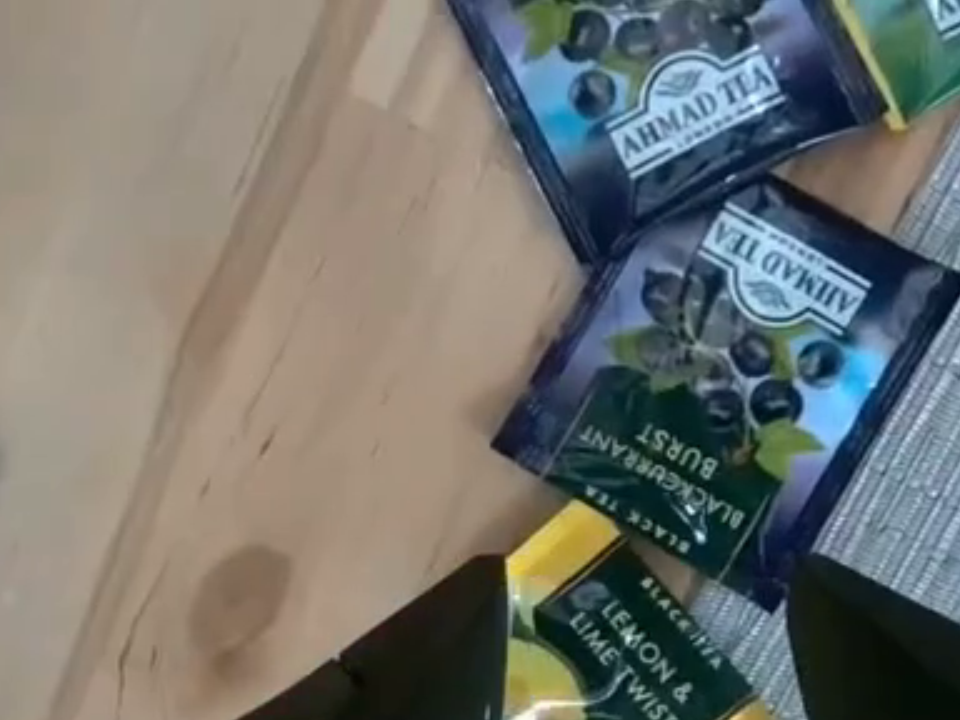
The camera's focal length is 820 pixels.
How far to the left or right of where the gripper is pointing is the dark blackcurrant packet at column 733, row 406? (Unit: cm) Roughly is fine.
Right by 2 cm
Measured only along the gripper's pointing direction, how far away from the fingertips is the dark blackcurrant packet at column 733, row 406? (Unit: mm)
60 mm
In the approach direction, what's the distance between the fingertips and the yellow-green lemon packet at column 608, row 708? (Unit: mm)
46 mm
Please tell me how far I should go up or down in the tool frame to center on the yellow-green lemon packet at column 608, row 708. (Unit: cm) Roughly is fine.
Down by 6 cm
